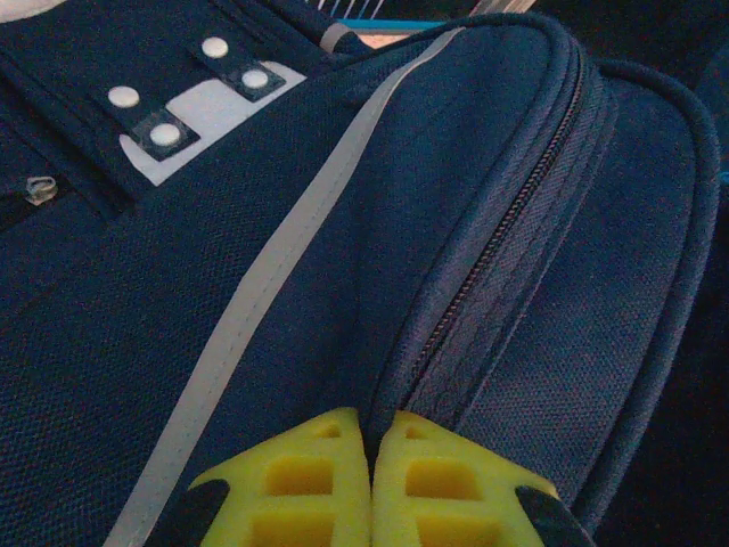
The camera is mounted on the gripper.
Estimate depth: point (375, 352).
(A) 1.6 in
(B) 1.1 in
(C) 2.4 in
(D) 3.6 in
(D) 3.6 in
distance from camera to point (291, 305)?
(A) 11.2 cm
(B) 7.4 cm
(A) 11.2 cm
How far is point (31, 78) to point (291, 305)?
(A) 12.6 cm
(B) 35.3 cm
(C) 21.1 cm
(C) 21.1 cm
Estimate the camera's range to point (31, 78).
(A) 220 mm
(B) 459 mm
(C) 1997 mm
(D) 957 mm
(A) 220 mm
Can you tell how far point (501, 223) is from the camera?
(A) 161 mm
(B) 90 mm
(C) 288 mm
(B) 90 mm
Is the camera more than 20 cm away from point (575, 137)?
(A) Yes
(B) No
(B) No
